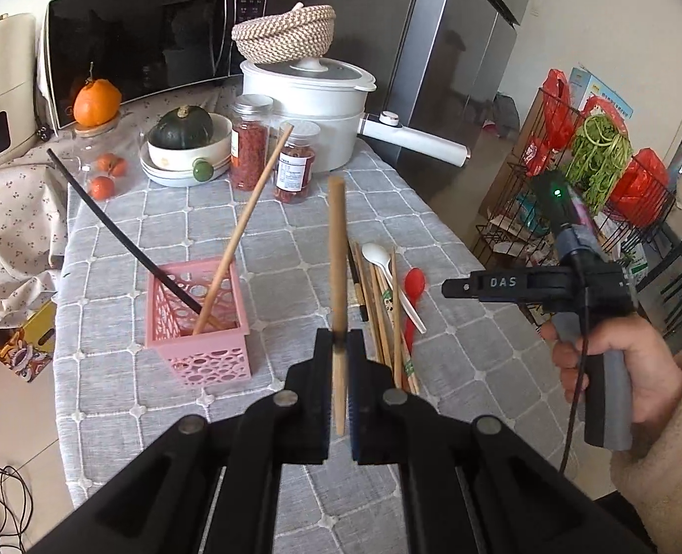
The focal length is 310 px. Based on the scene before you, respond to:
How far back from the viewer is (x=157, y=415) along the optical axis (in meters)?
0.23

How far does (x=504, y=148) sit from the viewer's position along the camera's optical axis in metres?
1.97

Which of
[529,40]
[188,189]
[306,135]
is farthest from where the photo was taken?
[529,40]

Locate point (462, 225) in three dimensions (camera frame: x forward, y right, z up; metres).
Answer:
(1.068, 0.456, 0.190)

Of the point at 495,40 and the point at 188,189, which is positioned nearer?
the point at 188,189

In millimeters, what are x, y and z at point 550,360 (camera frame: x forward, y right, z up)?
(339, 289, -119)

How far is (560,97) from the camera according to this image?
15.63 inches

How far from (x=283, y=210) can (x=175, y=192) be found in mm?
182

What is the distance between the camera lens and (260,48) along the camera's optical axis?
357mm

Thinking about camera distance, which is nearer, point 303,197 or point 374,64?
point 303,197

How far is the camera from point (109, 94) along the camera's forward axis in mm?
281

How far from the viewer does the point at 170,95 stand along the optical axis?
47.1cm

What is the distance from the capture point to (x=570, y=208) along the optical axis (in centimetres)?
16.7

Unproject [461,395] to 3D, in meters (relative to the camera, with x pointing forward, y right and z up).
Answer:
(0.297, 0.131, -0.131)

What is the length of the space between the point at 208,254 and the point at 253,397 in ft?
0.63

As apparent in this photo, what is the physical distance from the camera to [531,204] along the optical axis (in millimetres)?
524

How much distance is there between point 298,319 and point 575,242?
27.6cm

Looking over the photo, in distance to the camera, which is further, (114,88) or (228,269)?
(114,88)

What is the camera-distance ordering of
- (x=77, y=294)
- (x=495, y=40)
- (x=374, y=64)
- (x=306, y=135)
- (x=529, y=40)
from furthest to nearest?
(x=529, y=40)
(x=495, y=40)
(x=374, y=64)
(x=306, y=135)
(x=77, y=294)

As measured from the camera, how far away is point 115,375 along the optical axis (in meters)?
0.23

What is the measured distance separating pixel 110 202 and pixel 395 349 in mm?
471

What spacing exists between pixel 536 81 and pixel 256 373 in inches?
114.21

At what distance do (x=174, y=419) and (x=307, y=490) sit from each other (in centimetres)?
13.5
